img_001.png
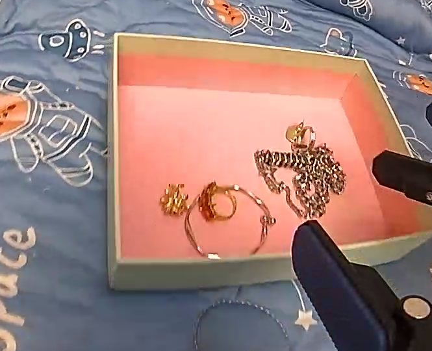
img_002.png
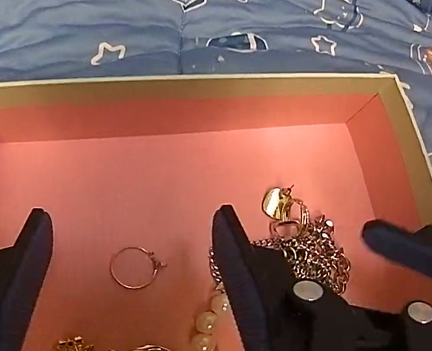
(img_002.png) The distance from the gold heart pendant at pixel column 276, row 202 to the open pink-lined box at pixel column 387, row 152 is 6.4 centimeters.
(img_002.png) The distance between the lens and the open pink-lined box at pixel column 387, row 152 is 19.3 centimeters.
